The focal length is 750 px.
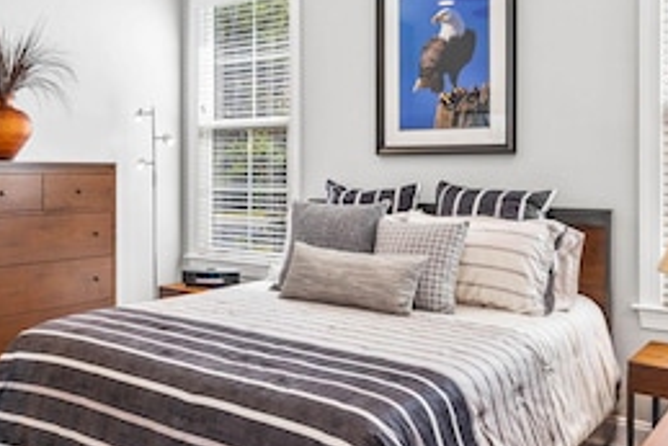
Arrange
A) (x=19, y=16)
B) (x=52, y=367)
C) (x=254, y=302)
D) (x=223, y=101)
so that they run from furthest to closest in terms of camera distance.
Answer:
(x=223, y=101)
(x=19, y=16)
(x=254, y=302)
(x=52, y=367)

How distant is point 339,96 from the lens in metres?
4.30

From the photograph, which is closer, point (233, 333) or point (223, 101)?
point (233, 333)

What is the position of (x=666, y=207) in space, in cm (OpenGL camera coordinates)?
(140, 8, -334)

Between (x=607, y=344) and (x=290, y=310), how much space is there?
138cm

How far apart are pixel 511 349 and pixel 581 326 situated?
70 cm

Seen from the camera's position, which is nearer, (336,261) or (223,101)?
(336,261)

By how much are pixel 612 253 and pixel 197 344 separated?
2.00 meters

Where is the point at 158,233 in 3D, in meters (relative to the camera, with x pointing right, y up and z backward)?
(-1.17, -0.06, -4.86)

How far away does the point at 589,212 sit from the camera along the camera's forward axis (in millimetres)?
3494

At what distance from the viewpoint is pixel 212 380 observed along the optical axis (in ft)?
6.84

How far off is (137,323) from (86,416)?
43cm

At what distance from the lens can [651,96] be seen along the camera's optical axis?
10.9 ft

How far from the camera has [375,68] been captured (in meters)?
4.14

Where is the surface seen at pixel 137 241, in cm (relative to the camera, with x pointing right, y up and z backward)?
(-128, -11, -475)

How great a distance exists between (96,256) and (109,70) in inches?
48.6

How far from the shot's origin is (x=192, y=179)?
197 inches

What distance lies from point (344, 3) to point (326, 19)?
0.14 m

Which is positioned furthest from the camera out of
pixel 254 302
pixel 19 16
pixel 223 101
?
pixel 223 101

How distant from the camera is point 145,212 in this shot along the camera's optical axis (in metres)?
4.79

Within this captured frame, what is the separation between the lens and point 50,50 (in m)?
4.05

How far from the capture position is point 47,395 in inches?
92.0

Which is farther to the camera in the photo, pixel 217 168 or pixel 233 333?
pixel 217 168
